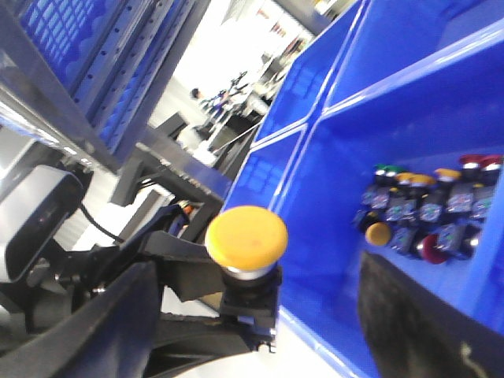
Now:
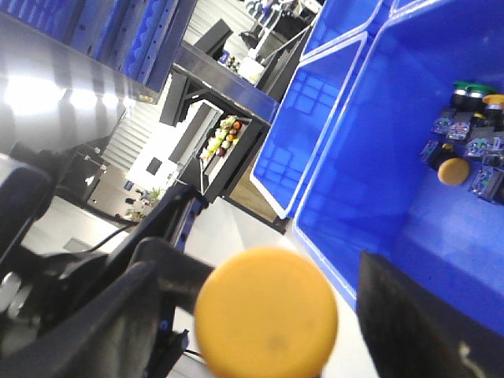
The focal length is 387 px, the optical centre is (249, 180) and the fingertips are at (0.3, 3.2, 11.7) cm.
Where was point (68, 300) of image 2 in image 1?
[96, 268]
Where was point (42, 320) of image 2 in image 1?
[80, 278]
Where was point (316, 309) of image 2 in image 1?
[276, 229]
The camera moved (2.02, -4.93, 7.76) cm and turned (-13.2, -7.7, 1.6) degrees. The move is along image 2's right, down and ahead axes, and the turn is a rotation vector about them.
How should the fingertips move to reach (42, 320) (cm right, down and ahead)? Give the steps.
In image 1: (80, 278)
Lens distortion: small
Corrected for the turn = (80, 278) rotated by (13.2, 7.7, -1.6) degrees = (144, 188)
Disparity in y = 188 - 320 = -132 px
Pixels from centre = 188 - 180 = 8 px
Depth = (focal length * move down - pixels from centre * move ahead) / disparity = (387 * (-4.93) - 8 * 7.76) / (-132) = (-1907.91 - 62.08) / (-132) = -1969.99 / (-132) = 14.9 cm
Right of the camera = (x - centre x) * depth / focal length = (42 - 249) * 14.9 / 387 = -8.0 cm
Down from the camera = (y - centre y) * depth / focal length = (320 - 180) * 14.9 / 387 = 5.4 cm
From the fingertips = (right, down, depth) - fingertips = (-8.0, 5.4, 14.9) - (0.3, 3.2, 11.7) = (-8.3, 2.2, 3.2) cm
Between the fingers? no
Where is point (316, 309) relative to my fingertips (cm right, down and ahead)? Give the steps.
In image 1: (276, 229)
Lens distortion: small
Corrected for the turn = (276, 229) rotated by (13.2, 7.7, -1.6) degrees = (329, 138)
Disparity in y = 138 - 309 = -171 px
Pixels from centre = 138 - 180 = -42 px
Depth = (focal length * move down - pixels from centre * move ahead) / disparity = (387 * (-4.93) - (-42) * 7.76) / (-171) = (-1907.91 - (-325.92)) / (-171) = -1581.99 / (-171) = 9.3 cm
Right of the camera = (x - centre x) * depth / focal length = (316 - 249) * 9.3 / 387 = 1.6 cm
Down from the camera = (y - centre y) * depth / focal length = (309 - 180) * 9.3 / 387 = 3.1 cm
From the fingertips = (right, down, depth) - fingertips = (1.6, 3.1, 9.3) - (0.3, 3.2, 11.7) = (1.3, -0.1, -2.4) cm
Between the fingers? yes
